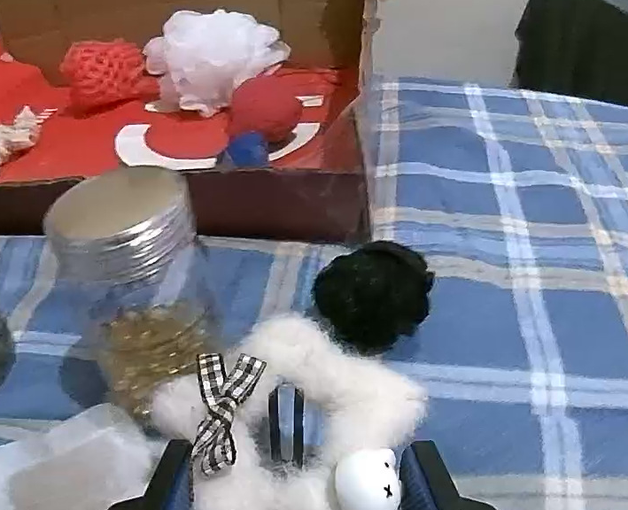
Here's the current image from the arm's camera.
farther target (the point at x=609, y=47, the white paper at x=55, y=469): point at x=609, y=47
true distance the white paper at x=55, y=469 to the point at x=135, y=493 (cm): 3.2
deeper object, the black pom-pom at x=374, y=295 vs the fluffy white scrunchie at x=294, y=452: black pom-pom
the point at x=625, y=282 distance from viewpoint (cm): 22.1
